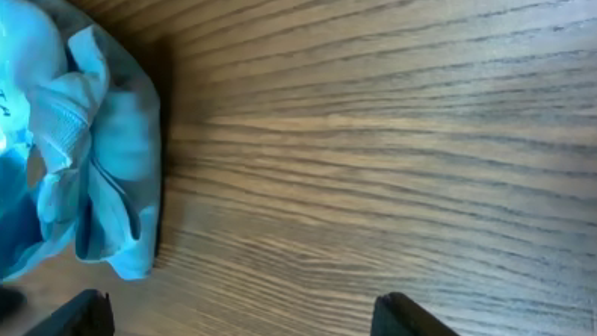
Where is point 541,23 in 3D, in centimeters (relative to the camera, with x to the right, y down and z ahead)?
(8.0, -4.8, 17.0)

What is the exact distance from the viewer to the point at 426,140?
204 mm

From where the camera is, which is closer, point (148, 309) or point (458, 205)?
point (458, 205)

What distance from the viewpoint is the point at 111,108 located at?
0.250 metres

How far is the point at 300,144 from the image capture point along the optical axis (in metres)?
0.241

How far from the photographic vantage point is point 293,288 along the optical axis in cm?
27.2

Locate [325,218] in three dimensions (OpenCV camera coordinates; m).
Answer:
(0.012, 0.024, 0.245)

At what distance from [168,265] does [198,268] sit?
3.2cm

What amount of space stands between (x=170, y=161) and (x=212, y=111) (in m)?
0.054

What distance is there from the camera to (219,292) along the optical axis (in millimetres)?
309

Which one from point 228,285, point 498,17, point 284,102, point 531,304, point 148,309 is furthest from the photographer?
point 148,309

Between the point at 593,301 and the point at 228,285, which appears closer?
the point at 593,301

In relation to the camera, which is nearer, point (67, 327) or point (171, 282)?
point (67, 327)

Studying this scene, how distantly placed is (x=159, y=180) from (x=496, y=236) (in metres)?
0.187

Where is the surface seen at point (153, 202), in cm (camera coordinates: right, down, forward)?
(-8.9, 2.1, 29.4)

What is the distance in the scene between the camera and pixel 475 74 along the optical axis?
18.6cm

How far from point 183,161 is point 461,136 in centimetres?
16.4

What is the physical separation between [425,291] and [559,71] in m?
0.107

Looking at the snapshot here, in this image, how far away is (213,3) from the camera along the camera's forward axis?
24.4 centimetres

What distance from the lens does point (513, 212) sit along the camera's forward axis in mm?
195

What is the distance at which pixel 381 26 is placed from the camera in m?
0.200

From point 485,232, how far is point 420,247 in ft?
0.094

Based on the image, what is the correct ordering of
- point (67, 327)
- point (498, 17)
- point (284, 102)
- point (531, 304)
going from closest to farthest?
point (67, 327) → point (498, 17) → point (531, 304) → point (284, 102)
